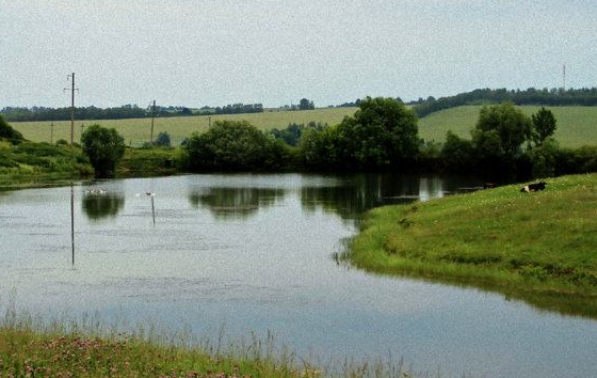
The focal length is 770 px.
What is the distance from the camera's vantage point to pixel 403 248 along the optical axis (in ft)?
122

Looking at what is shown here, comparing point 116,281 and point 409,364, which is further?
point 116,281

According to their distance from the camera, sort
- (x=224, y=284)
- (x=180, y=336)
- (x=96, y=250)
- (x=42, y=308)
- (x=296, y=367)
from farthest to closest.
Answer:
(x=96, y=250)
(x=224, y=284)
(x=42, y=308)
(x=180, y=336)
(x=296, y=367)

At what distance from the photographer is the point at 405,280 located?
103ft

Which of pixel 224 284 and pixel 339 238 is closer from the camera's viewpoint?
pixel 224 284

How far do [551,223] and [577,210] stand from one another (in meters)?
2.69

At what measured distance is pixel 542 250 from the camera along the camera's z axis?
31982 mm

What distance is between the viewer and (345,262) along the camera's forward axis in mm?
36345

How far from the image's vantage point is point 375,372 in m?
17.2

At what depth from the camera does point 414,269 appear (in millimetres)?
33439

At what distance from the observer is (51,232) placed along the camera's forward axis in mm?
47857

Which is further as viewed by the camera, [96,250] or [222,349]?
[96,250]

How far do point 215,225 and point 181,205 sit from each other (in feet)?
56.5

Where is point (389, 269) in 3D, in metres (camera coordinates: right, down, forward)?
(3.90, 3.44, 33.81)

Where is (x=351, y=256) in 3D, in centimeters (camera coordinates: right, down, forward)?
(252, 324, 3776)

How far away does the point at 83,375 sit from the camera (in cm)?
1167

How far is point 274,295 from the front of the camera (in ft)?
93.5

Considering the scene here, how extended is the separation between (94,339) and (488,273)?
63.6ft

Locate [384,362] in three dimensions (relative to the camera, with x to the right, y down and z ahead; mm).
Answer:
(2046, 4147, 19037)

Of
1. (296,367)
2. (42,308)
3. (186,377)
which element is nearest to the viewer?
(186,377)

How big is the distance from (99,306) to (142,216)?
33969 mm

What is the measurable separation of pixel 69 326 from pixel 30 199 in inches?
2151

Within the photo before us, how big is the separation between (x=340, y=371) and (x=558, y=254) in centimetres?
1635
